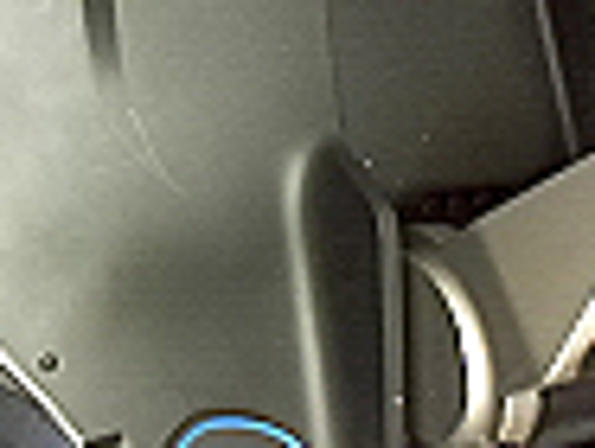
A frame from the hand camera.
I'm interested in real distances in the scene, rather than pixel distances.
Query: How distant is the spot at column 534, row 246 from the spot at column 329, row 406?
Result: about 5.7 in
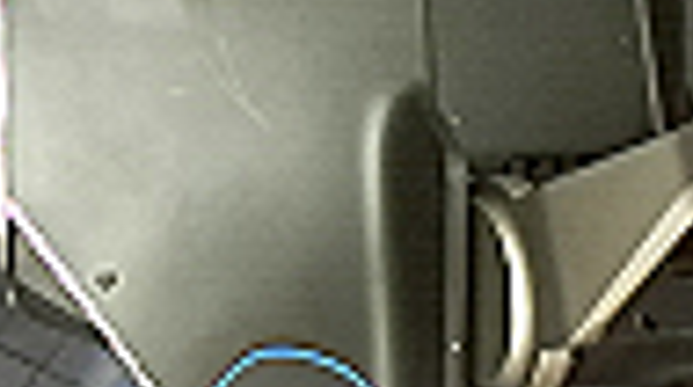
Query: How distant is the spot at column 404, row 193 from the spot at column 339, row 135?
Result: about 1.9 in
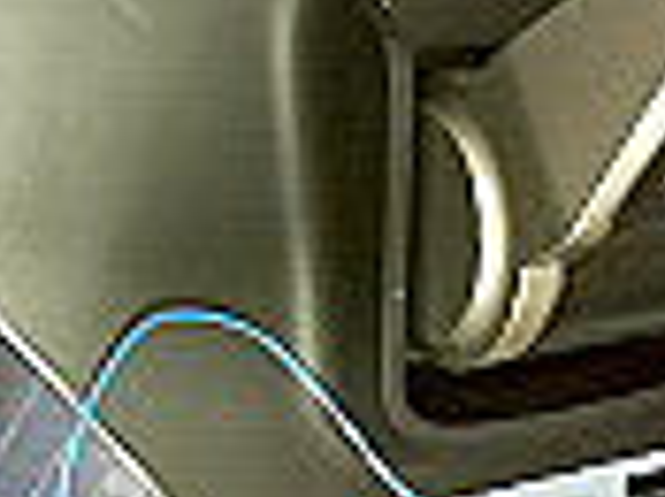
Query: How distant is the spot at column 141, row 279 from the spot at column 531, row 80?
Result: about 6.7 in
